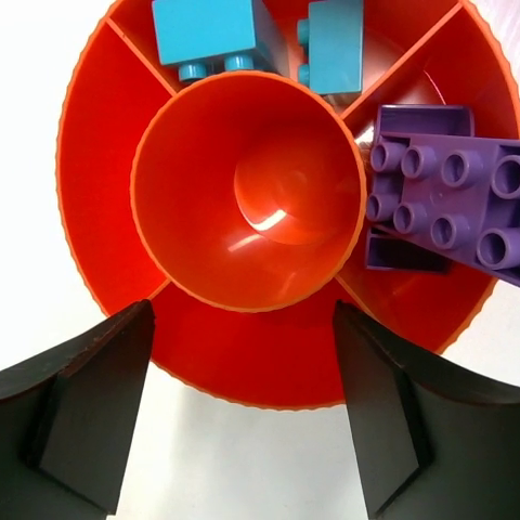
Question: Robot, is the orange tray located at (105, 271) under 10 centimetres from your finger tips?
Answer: Yes.

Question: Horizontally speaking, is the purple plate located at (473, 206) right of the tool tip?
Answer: Yes.

